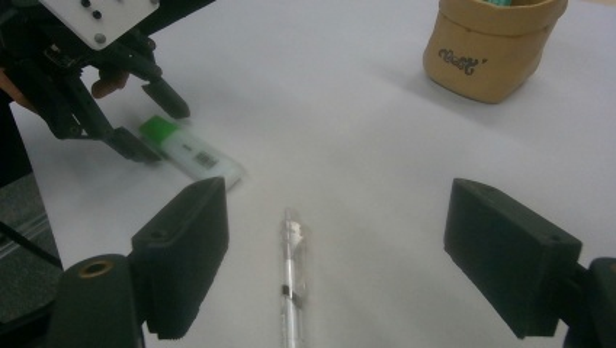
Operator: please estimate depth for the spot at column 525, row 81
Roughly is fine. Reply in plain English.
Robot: The depth is 26 cm.
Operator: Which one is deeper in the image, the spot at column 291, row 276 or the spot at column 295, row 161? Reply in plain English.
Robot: Probably the spot at column 295, row 161.
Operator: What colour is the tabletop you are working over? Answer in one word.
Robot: White
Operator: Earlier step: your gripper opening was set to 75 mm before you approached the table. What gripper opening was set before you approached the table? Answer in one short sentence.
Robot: The gripper opening was set to 75 mm.
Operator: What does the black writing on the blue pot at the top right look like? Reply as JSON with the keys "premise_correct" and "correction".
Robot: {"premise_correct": false, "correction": "The pot at the top right is tan or brown, not blue, and it has dark cursive-style writing on it."}
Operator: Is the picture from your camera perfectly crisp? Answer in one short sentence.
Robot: No, the picture is somewhat soft and blurry.
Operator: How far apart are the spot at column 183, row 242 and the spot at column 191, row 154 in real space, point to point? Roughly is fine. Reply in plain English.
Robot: Estimated: 22 cm.
